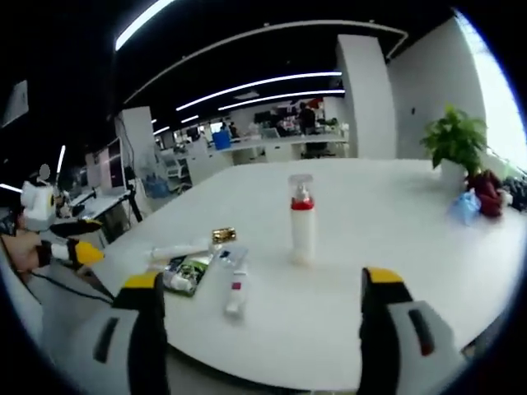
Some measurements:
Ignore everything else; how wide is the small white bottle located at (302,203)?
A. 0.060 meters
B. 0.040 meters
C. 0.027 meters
B.
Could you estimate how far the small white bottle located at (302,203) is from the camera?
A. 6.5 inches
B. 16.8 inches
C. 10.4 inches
C.
